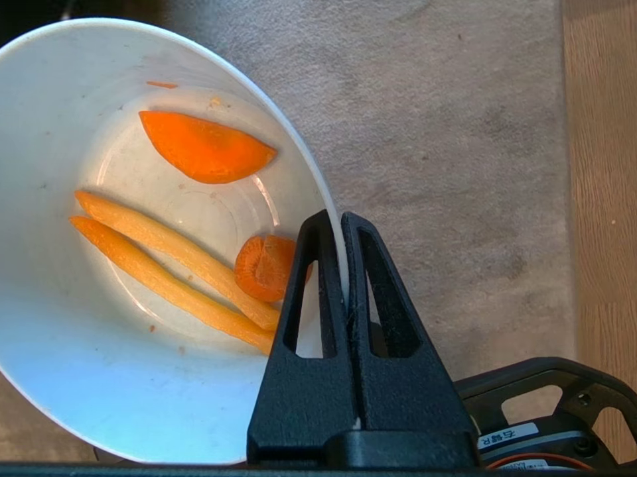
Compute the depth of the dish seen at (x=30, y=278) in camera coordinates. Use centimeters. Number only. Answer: 14.0
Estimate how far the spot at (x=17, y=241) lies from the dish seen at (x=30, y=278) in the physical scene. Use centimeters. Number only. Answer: 1.3
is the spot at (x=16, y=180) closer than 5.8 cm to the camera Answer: No
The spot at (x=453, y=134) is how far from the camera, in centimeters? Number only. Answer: 70.3
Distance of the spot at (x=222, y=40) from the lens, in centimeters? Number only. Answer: 70.5
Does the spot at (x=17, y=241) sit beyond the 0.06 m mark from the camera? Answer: Yes
